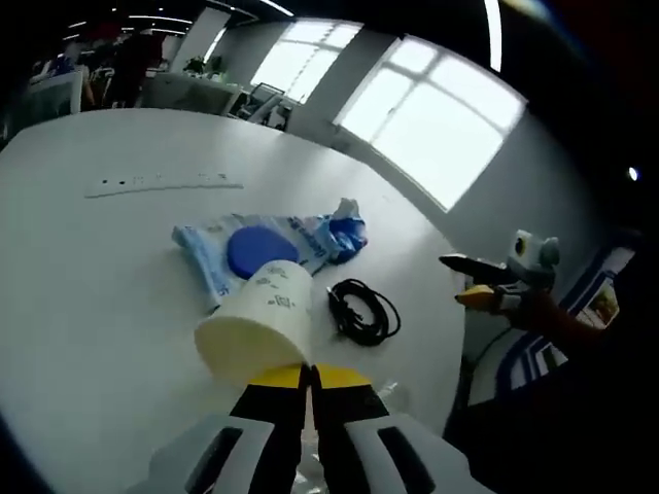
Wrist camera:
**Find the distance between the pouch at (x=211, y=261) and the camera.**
8.2 inches.

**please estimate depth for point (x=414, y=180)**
79.7 inches.

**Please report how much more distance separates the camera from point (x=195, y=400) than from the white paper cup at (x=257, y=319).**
1.6 inches.

